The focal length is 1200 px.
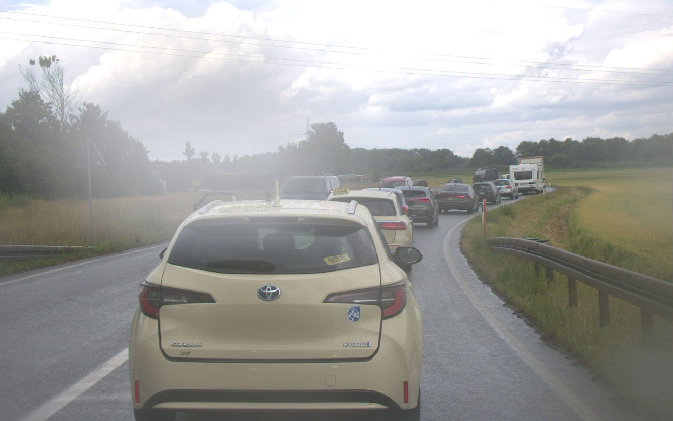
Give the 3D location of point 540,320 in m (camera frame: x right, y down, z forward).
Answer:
(2.38, 1.31, 13.83)

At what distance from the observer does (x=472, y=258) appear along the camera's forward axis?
25.9 metres

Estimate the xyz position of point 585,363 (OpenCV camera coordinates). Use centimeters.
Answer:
(222, 138, 1063)

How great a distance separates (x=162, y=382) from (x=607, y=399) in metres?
3.88

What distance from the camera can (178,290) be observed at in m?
6.55

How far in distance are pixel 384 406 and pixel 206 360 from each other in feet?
3.25

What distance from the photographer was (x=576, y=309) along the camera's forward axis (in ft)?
47.7

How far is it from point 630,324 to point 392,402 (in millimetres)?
6745

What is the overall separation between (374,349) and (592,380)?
411cm

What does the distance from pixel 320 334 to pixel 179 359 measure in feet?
2.56

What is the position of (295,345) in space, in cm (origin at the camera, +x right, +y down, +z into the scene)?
(-21, 74, 639)

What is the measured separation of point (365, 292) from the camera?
651 cm

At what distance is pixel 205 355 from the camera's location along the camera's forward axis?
643cm

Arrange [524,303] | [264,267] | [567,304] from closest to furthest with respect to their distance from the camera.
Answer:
1. [264,267]
2. [567,304]
3. [524,303]

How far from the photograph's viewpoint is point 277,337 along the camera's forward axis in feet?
21.0

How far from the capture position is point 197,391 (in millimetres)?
6372

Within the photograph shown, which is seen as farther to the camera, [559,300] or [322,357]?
[559,300]

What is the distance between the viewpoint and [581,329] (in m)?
12.6

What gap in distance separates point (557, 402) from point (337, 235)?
2.78m

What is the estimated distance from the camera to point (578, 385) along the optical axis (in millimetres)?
9481

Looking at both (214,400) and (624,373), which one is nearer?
(214,400)

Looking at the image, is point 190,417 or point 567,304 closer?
point 190,417

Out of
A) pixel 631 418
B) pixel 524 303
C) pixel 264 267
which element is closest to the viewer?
pixel 264 267
